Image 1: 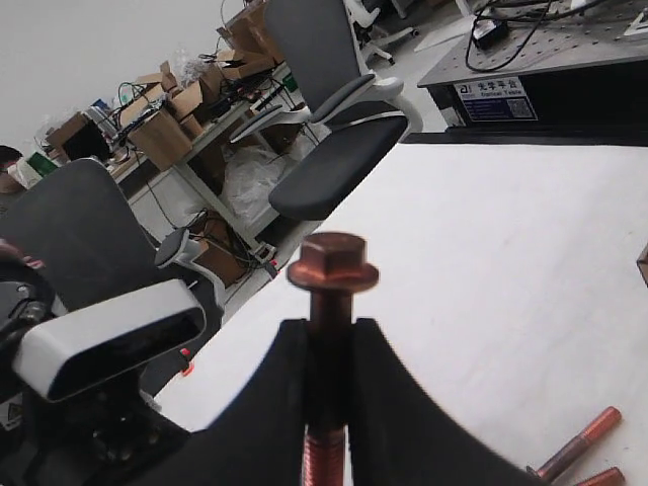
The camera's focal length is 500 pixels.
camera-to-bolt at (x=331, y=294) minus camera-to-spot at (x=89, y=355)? approximately -7.4cm
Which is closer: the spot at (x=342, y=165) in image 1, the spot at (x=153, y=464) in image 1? the spot at (x=153, y=464) in image 1
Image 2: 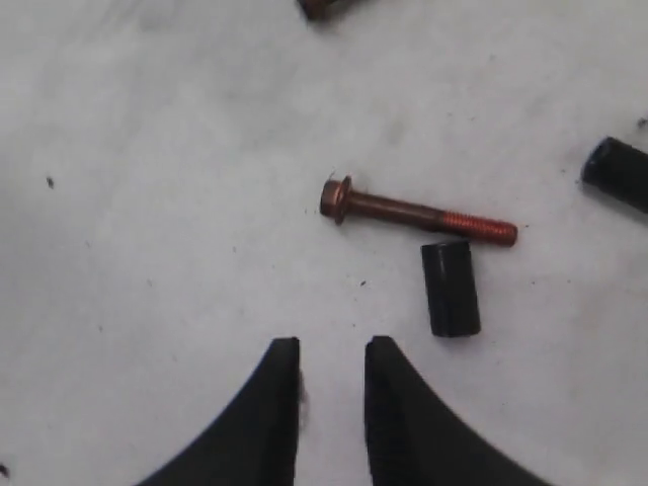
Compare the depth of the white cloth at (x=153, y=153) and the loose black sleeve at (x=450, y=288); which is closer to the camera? the loose black sleeve
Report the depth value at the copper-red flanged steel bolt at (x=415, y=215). approximately 18.9cm
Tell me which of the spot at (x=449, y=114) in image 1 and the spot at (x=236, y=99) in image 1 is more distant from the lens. the spot at (x=236, y=99) in image 1
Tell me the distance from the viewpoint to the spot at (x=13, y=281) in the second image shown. approximately 23.0cm
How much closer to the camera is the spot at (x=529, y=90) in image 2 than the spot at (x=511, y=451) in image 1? 13.1cm
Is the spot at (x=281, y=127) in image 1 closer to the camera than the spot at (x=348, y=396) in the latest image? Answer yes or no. no
